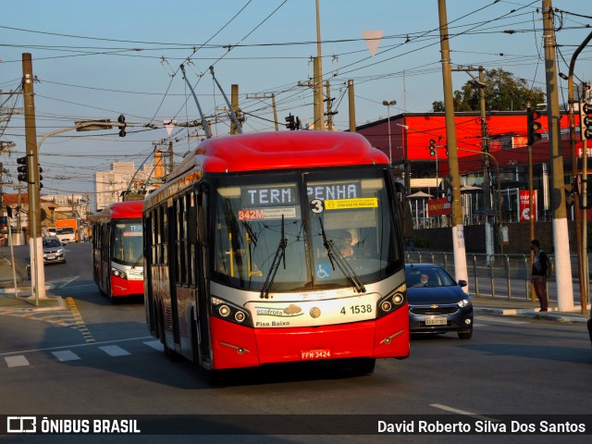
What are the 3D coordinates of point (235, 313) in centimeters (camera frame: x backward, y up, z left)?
(-1309, -108, 72)

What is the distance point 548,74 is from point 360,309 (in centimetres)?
1693

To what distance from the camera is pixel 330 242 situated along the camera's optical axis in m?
13.4

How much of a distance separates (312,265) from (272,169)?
131cm

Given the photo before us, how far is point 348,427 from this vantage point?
10242mm

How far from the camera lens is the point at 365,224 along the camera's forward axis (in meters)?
13.5

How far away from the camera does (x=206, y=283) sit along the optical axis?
44.3ft

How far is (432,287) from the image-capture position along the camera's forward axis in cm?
2205

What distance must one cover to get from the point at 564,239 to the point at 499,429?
1918 cm

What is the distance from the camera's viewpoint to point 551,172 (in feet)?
93.2

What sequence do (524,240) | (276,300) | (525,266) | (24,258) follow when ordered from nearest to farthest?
(276,300) → (525,266) → (524,240) → (24,258)

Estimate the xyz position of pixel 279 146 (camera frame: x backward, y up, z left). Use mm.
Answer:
(-13938, 955, 205)

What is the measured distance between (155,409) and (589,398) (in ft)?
15.7

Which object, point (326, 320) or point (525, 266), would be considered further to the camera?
point (525, 266)

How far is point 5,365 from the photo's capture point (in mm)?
20375

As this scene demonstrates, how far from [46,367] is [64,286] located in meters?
34.6

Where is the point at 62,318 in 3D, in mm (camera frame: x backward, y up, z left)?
(-34094, -2996, 7240)

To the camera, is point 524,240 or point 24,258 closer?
point 524,240

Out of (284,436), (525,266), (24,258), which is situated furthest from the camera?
(24,258)

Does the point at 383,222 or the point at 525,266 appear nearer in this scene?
the point at 383,222

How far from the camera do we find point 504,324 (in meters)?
25.8

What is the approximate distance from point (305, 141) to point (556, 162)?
1564cm

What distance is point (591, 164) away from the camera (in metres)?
68.2
